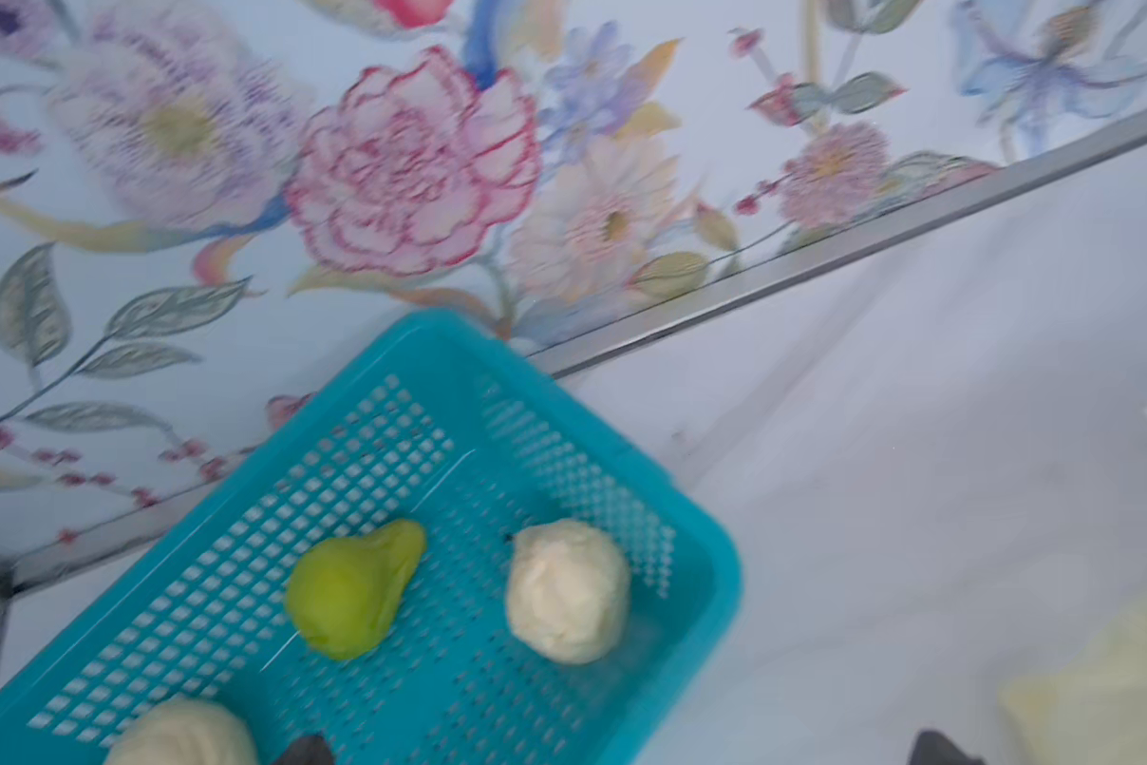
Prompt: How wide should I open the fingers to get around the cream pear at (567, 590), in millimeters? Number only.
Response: 67

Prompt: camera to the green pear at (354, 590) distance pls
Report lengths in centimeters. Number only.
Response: 36.7

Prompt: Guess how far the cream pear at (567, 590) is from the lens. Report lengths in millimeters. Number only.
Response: 333

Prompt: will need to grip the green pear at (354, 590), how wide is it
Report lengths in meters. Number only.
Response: 0.063

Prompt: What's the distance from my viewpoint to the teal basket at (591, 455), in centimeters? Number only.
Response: 33.8

